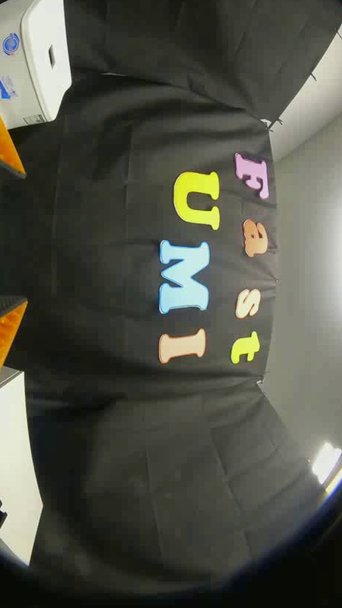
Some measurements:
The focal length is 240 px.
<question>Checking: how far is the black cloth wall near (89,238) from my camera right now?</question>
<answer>0.993 m.</answer>
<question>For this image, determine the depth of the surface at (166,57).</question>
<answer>0.716 m.</answer>
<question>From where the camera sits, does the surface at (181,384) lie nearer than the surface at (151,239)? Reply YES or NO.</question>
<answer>NO.</answer>
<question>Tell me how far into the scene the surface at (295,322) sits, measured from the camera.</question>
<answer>2.111 m.</answer>
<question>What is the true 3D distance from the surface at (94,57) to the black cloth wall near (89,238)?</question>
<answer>0.920 m.</answer>
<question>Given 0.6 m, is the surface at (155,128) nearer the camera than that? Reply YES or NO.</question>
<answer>NO.</answer>
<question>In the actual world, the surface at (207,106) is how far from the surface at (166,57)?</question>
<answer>0.410 m.</answer>
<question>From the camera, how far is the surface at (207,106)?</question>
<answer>1.030 m.</answer>
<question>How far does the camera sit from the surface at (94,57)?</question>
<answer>0.624 m.</answer>
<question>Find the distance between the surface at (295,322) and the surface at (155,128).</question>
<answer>2.171 m.</answer>
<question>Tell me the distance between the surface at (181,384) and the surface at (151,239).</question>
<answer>0.801 m.</answer>
